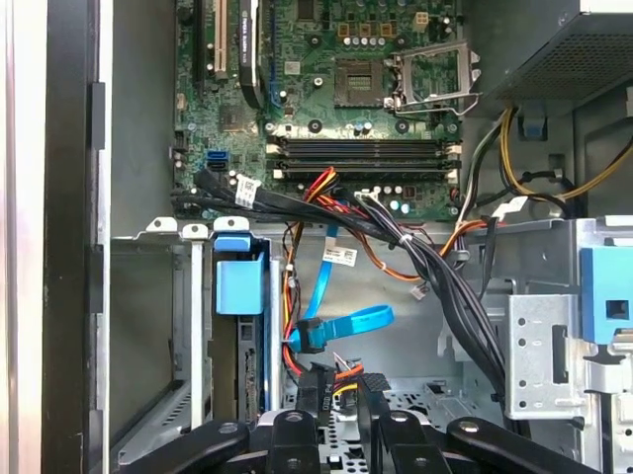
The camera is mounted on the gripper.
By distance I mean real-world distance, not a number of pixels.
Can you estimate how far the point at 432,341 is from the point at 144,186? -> around 0.269 metres
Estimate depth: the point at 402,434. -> around 0.103 metres
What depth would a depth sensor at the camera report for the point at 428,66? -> around 0.337 metres
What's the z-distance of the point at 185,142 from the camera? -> around 0.326 metres
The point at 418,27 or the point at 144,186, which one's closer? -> the point at 144,186
